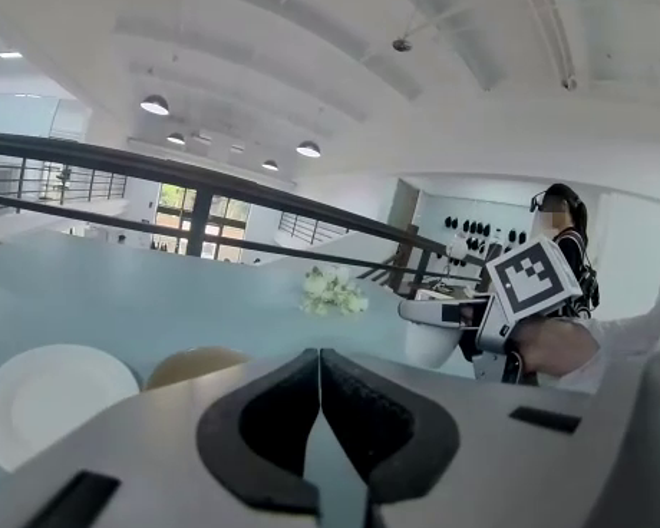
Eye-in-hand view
[INFO] nearer the camera, the point at column 204, row 71 or the cup @ column 434, row 340: The cup @ column 434, row 340.
[INFO] nearer the camera, the point at column 498, row 172 or the bowl @ column 191, row 366: The bowl @ column 191, row 366.
[INFO] nearer the camera, the point at column 505, row 287 or the point at column 352, row 46: The point at column 505, row 287.
[INFO] nearer the camera, the point at column 171, row 73 or the point at column 426, row 342: The point at column 426, row 342.
[INFO] the point at column 396, row 260 depth value: 3.4 m.
[INFO] the bowl @ column 191, row 366 → the cup @ column 434, row 340 length: 0.3 m.
